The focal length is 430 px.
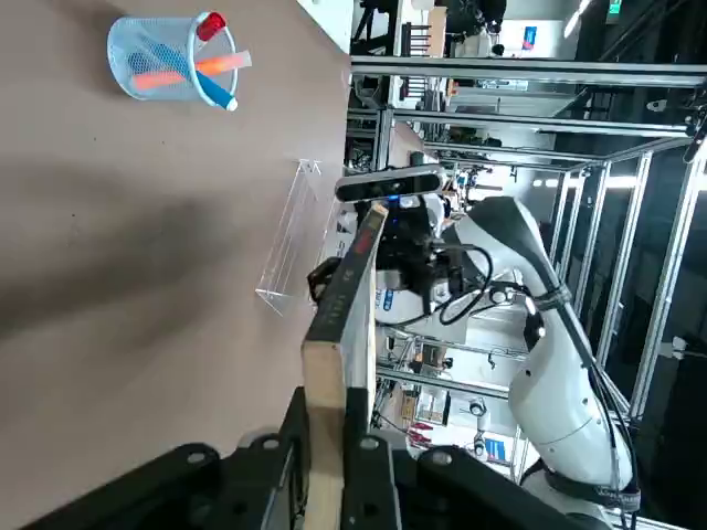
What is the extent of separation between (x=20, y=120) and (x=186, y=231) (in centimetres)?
25.2

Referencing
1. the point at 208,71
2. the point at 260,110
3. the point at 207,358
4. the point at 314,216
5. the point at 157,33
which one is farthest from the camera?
the point at 314,216

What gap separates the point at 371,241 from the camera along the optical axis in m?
0.208

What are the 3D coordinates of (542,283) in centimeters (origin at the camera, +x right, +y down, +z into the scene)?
(25.4, 1.6, 57.8)

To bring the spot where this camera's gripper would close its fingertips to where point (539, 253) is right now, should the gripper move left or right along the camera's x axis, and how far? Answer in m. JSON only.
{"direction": "right", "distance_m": 0.255}

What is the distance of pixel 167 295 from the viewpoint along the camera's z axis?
1.890ft

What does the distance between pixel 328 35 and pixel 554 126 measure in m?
1.014

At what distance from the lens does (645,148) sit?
1872 mm

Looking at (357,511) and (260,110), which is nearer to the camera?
(357,511)

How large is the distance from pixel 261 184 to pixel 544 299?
20.34 inches

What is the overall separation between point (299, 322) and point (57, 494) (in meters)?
0.673

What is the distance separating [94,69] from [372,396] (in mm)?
421

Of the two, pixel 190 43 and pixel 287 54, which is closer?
pixel 190 43

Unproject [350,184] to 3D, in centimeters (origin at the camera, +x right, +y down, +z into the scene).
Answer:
(-0.5, -9.1, 45.4)

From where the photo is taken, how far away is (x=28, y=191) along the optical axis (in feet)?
1.224

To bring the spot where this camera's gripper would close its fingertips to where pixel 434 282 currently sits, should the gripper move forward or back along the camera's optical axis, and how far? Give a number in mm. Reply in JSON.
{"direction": "forward", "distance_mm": 334}

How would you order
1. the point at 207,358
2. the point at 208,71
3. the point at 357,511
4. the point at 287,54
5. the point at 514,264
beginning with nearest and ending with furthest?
the point at 357,511 → the point at 208,71 → the point at 514,264 → the point at 207,358 → the point at 287,54

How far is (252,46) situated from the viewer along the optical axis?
0.688 meters

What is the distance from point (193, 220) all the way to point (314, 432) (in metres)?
0.545

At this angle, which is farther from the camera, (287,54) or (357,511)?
(287,54)

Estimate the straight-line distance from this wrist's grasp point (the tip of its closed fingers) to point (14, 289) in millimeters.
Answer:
367

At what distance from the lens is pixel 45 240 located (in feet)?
1.296

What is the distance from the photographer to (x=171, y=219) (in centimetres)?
56.2

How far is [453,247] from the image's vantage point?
50.6 cm

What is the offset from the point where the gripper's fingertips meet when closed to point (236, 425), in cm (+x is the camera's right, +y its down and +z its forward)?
(-22.2, 24.9, 67.3)

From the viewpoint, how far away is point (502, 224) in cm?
56.9

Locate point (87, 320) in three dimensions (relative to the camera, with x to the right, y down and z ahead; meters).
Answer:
(-0.286, 0.053, 0.455)
